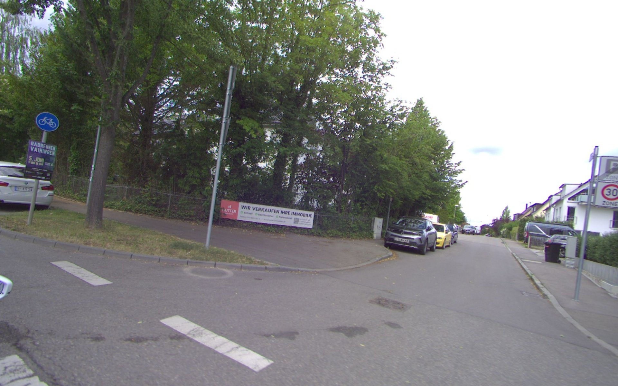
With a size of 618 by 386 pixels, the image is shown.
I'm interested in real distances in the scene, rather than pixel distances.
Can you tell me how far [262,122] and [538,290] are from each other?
35.2ft

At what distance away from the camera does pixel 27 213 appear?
920 cm

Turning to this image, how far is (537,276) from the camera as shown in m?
11.3

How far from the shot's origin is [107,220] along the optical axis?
9.85m

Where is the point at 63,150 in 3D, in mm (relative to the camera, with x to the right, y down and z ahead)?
(-12164, -2410, 15642)

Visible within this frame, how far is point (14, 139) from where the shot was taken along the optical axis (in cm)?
1985

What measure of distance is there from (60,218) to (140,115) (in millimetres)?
8081

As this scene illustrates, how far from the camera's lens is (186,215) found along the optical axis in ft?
41.4

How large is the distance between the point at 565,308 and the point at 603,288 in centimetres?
438

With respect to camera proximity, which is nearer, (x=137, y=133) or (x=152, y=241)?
(x=152, y=241)

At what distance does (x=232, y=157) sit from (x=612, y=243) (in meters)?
14.4

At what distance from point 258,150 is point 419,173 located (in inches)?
434

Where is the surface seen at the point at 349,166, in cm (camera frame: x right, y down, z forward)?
(221, -188, 1780)

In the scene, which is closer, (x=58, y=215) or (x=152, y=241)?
(x=152, y=241)

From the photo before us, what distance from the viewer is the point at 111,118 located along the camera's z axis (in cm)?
757

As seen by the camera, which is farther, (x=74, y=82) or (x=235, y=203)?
(x=74, y=82)

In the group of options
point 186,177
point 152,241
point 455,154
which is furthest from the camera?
point 455,154

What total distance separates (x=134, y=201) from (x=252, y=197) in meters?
4.77

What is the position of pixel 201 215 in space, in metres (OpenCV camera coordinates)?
(-4.32, 0.51, 12.67)

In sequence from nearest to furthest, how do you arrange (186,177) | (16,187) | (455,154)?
(16,187), (186,177), (455,154)

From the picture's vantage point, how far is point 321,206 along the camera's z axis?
1461 cm

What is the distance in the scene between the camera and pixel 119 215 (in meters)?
11.9

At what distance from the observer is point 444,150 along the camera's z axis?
66.6 feet
